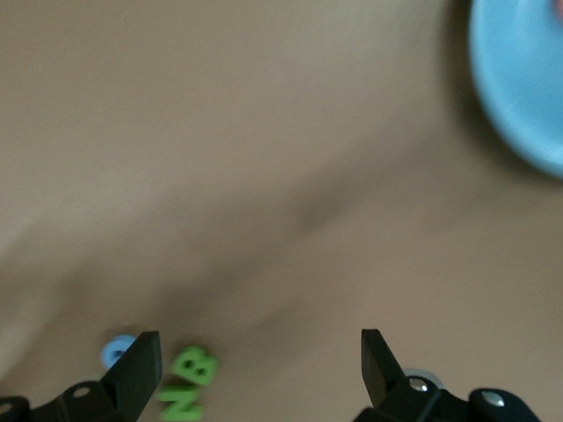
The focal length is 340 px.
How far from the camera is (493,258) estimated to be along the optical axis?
0.249m

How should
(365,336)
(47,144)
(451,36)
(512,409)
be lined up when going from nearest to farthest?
(512,409)
(365,336)
(451,36)
(47,144)

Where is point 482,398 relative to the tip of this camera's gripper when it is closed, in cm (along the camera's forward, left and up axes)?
(-6.9, -6.7, 0.7)

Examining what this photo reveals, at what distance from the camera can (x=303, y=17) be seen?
215 millimetres

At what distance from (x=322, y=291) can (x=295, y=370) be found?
74mm

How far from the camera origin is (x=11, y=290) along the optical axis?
26.6 cm

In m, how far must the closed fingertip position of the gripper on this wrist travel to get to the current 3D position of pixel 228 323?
0.113

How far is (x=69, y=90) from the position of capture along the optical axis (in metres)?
0.229

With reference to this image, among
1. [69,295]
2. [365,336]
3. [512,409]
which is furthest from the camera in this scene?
[69,295]

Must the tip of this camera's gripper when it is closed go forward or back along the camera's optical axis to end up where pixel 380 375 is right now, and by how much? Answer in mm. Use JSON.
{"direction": "back", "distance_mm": 47}

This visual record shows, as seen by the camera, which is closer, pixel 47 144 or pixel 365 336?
pixel 365 336

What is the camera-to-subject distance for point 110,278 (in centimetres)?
26.1

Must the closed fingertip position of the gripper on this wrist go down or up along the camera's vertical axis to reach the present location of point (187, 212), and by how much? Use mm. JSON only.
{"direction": "up", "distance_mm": 60}

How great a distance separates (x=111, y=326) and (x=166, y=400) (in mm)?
77

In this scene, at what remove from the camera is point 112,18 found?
218 mm

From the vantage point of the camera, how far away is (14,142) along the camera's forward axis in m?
0.238

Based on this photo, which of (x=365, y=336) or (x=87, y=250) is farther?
(x=87, y=250)

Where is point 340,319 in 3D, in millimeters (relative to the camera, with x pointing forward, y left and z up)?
(265, -45, -83)

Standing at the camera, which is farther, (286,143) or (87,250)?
(87,250)

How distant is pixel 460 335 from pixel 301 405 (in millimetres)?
142

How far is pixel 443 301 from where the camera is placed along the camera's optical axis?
0.258 meters

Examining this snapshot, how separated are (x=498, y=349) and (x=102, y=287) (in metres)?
0.315

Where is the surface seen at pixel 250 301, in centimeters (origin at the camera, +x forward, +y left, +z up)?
(26.3, 2.6, -6.9)

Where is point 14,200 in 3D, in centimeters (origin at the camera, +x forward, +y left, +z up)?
(24.9, 19.8, 0.9)

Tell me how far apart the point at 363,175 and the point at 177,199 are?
0.134 m

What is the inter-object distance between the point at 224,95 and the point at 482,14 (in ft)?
0.523

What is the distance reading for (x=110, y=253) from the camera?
25.7cm
